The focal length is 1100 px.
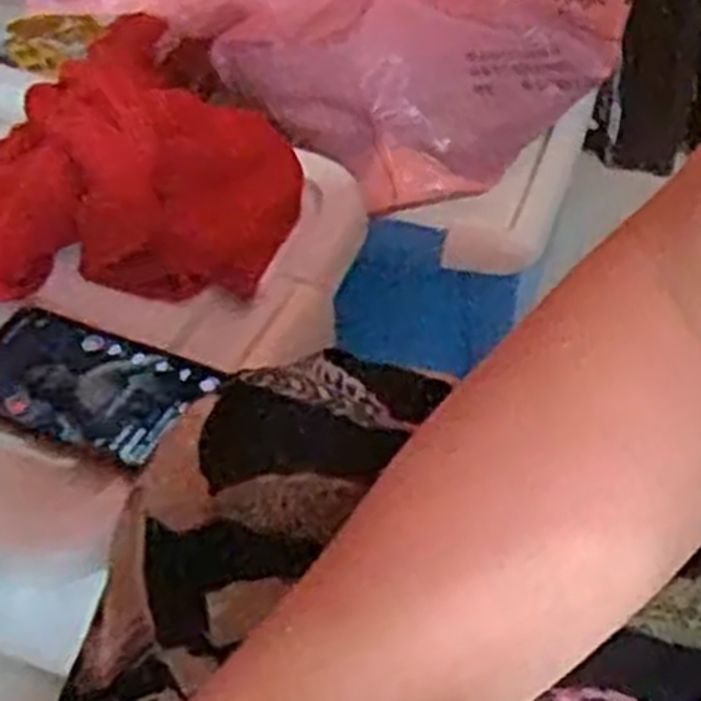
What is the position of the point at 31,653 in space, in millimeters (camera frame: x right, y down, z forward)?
(-217, 209, 823)

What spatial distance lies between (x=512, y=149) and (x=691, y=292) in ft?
1.921

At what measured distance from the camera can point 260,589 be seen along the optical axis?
344 mm

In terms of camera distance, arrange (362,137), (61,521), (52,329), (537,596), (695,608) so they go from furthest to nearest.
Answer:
1. (362,137)
2. (52,329)
3. (61,521)
4. (695,608)
5. (537,596)

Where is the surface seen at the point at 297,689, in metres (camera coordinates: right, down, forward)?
(-0.012, 0.082, 0.279)

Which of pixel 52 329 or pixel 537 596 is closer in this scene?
pixel 537 596

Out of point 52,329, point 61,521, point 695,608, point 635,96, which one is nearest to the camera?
point 695,608

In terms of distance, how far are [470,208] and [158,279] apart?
0.884 ft

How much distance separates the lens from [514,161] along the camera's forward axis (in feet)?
2.813

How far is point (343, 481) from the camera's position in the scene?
34.3cm

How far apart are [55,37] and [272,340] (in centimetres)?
38.0

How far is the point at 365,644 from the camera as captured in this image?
0.922 ft

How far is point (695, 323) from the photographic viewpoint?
11.46 inches

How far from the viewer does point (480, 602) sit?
0.934 feet

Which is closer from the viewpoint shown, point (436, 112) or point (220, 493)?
point (220, 493)

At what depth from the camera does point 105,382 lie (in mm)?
636

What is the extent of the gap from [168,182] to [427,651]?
0.471m

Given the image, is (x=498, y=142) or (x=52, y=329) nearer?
(x=52, y=329)

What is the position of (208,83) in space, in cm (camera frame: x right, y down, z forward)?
(-13.1, -25.2, 105.0)

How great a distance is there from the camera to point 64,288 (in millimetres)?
689

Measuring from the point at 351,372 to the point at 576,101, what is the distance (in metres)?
0.586

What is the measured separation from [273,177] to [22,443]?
23.2 cm

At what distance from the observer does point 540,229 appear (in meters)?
0.842
